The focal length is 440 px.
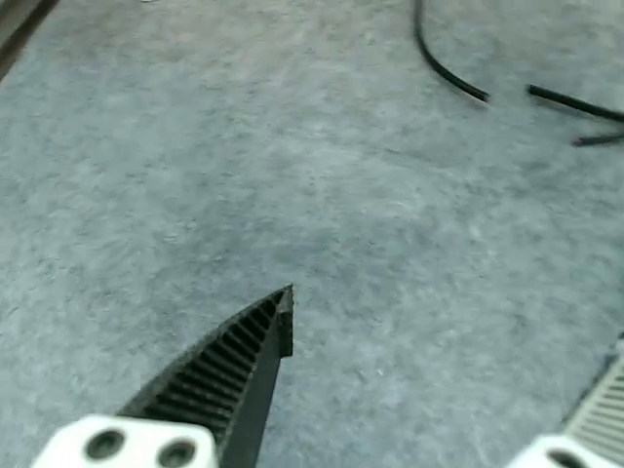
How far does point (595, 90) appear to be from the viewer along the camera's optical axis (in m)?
0.23

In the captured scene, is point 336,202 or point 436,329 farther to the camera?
point 336,202

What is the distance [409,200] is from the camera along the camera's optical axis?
23.2cm

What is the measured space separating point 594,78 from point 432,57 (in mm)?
85

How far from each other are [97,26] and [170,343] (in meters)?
0.28

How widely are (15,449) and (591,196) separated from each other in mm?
328

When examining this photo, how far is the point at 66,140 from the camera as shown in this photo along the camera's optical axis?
0.32m

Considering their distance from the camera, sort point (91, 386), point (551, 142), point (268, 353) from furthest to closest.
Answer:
point (91, 386)
point (551, 142)
point (268, 353)

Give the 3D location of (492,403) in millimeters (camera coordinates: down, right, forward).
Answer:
(71, 77, 187)

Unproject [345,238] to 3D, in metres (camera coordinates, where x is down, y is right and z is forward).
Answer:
(0.002, 0.018, 0.234)

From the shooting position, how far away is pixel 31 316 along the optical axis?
0.27 metres

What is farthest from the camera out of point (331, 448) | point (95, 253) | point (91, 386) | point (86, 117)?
point (86, 117)

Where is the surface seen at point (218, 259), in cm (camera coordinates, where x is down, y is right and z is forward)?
(1.4, -5.3, 25.1)

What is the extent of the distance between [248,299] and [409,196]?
0.10 meters

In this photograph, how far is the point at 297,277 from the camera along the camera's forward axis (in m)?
0.23

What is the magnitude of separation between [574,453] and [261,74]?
27.8cm

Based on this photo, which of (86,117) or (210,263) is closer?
(210,263)

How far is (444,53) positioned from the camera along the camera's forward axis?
0.26 m

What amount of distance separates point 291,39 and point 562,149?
0.18m

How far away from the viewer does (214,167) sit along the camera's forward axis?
0.907 ft

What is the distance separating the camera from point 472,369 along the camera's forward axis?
194mm

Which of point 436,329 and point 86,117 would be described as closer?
point 436,329

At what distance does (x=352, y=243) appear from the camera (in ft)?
0.76
